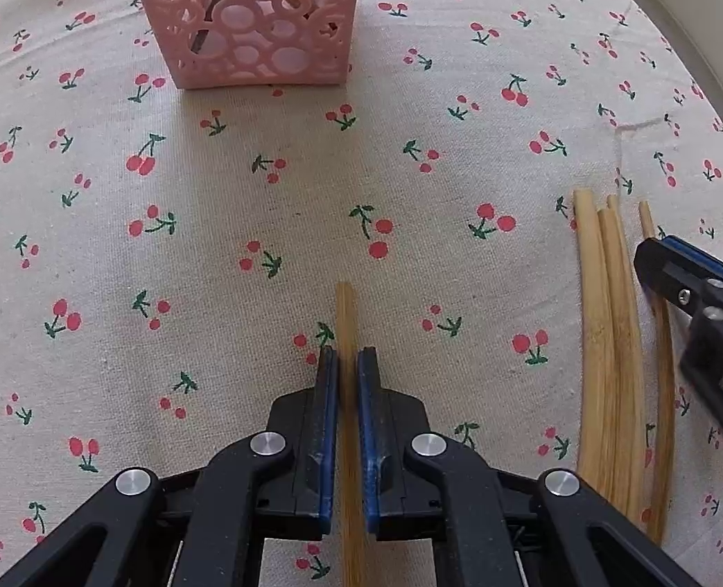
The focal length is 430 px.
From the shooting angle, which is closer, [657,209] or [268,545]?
[268,545]

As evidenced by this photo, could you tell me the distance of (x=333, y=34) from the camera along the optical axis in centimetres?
12.4

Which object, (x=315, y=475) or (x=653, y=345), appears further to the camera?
(x=653, y=345)

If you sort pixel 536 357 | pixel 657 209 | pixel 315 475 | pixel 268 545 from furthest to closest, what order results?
pixel 657 209, pixel 536 357, pixel 268 545, pixel 315 475

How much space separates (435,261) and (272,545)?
0.105 meters

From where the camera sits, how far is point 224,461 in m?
0.072

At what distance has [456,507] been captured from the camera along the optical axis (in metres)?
0.063

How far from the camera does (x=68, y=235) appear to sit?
127 mm

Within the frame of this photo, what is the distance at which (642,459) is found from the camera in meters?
0.128

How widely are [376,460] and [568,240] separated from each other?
0.112 meters

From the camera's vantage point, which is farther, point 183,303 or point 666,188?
point 666,188

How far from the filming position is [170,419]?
0.388 feet

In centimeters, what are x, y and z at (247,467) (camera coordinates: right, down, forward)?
(-2.0, 3.2, 7.2)

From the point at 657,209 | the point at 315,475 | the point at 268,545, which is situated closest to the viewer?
the point at 315,475

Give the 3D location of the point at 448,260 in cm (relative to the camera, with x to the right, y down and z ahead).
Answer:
(2.9, -1.1, 13.9)

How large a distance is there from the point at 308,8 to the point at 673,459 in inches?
8.46

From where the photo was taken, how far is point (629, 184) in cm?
15.6

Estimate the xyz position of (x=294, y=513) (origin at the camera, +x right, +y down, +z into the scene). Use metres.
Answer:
(-0.011, 0.038, 0.066)

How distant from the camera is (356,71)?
153 mm

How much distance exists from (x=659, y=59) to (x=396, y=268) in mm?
220

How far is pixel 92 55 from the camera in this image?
0.473 feet

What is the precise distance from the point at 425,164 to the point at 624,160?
0.317 feet
